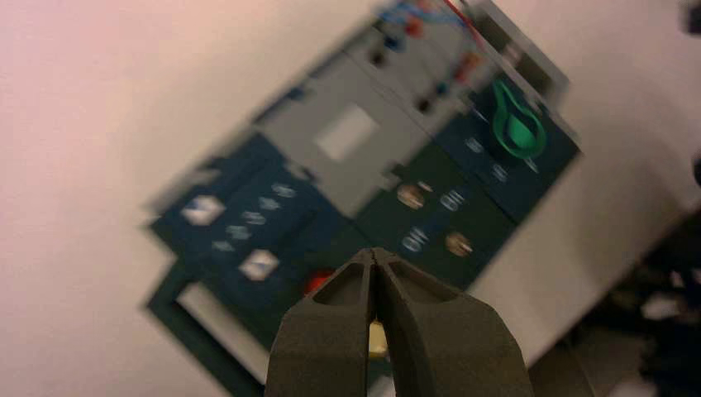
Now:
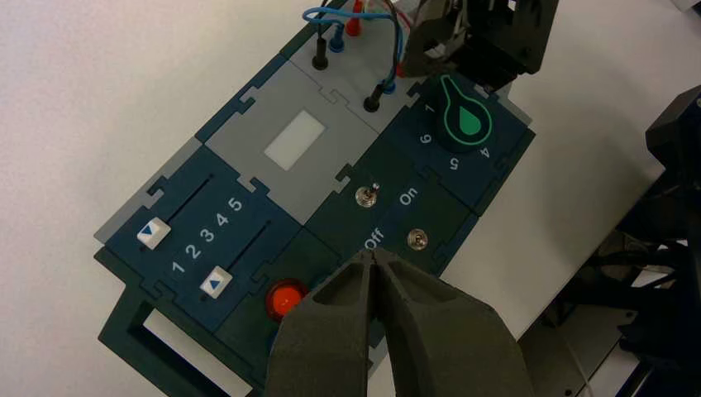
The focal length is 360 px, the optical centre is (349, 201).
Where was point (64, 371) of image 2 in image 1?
[99, 334]
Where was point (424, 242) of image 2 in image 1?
[467, 248]
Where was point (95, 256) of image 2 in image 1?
[147, 227]
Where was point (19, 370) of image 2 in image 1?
[58, 327]
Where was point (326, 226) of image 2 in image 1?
[370, 221]
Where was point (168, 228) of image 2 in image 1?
[223, 207]
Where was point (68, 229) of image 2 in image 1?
[113, 198]
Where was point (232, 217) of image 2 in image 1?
[284, 203]
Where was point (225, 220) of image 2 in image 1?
[277, 205]
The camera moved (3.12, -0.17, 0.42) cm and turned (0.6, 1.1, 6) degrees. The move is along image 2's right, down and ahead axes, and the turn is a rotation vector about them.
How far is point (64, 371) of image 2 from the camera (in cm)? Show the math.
Match in image 1: (99, 334)
Lens distortion: small
Corrected for the turn = (99, 334) rotated by (-0.6, -1.1, -6) degrees = (103, 366)
Parallax in x = 103 − 64 = 39 px
Pixels from centre = 103 − 349 = -246 px
Depth = (focal length × move right − pixels from centre × move ahead) / parallax = (360 × 3.12 − (-246) × 0.42) / 39 = (1123.2 − (-103.32)) / 39 = 1226.52 / 39 = 31.4 cm
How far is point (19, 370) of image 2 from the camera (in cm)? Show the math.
Match in image 1: (58, 327)
Lens distortion: small
Corrected for the turn = (58, 327) rotated by (-0.6, -1.1, -6) degrees = (61, 364)
Parallax in x = 61 − 19 = 42 px
Pixels from centre = 61 − 349 = -288 px
Depth = (focal length × move right − pixels from centre × move ahead) / parallax = (360 × 3.12 − (-288) × 0.42) / 42 = (1123.2 − (-120.96)) / 42 = 1244.16 / 42 = 29.6 cm
